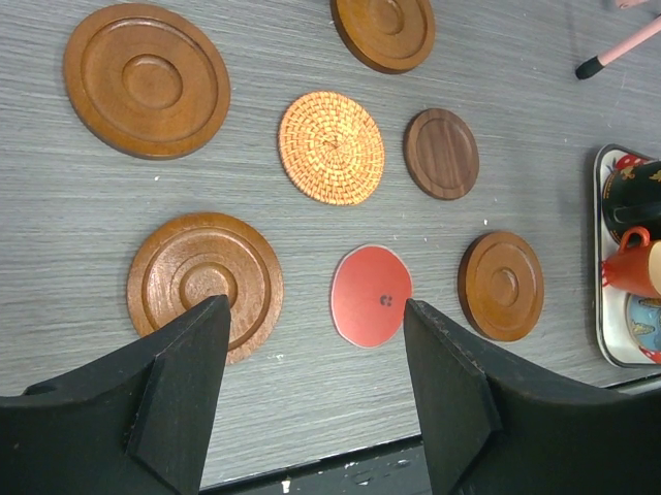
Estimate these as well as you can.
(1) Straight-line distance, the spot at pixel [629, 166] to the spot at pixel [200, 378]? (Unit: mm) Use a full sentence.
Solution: In the real scene, the spot at pixel [629, 166] and the spot at pixel [200, 378] are separated by 594 millimetres, point to point.
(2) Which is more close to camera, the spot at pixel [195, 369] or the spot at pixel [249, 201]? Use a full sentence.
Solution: In the comparison between the spot at pixel [195, 369] and the spot at pixel [249, 201], the closer to the camera is the spot at pixel [195, 369].
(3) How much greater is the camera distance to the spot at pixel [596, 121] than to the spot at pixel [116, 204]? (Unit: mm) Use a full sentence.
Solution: Behind the spot at pixel [116, 204], at a greater camera distance, sits the spot at pixel [596, 121], by 262 millimetres.
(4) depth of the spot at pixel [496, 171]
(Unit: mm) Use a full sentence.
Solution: In this image, the depth of the spot at pixel [496, 171] is roughly 468 millimetres.
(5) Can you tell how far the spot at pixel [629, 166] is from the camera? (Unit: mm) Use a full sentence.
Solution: Seen from the camera, the spot at pixel [629, 166] lies at a depth of 538 millimetres.
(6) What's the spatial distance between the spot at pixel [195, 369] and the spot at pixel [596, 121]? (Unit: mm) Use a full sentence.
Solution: The spot at pixel [195, 369] and the spot at pixel [596, 121] are 610 millimetres apart.
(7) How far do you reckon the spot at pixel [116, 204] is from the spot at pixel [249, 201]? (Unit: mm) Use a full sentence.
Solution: The straight-line distance between the spot at pixel [116, 204] and the spot at pixel [249, 201] is 94 millimetres.
